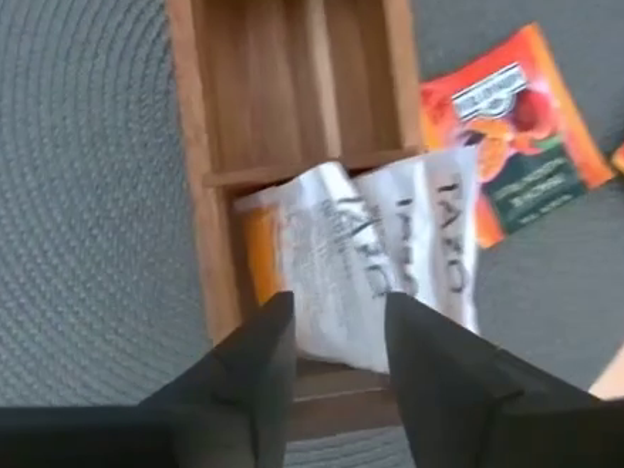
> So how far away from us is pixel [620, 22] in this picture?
20.6 centimeters
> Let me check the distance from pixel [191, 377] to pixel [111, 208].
15.0 centimeters
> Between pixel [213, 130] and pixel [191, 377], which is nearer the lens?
pixel [191, 377]
